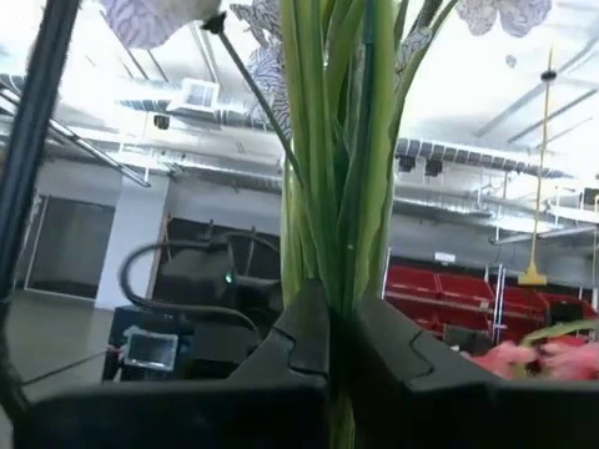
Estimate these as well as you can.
distance from camera to the spot at pixel <479, 193>? (Unit: m) Leave out the unit. -> 4.30
distance from camera to the spot at pixel <513, 266>? (Unit: m) Leave out the unit. -> 4.44
distance from camera to the spot at pixel <170, 398>? (Unit: m) Leave out the unit. -> 0.03
distance from camera to the spot at pixel <384, 342>? (Unit: m) Leave out the unit. -> 0.07
distance from camera to the spot at pixel <28, 280>? (Unit: m) Leave out the unit. -> 4.54
distance from camera to the spot at pixel <56, 378>? (Unit: m) Leave out the unit. -> 3.30
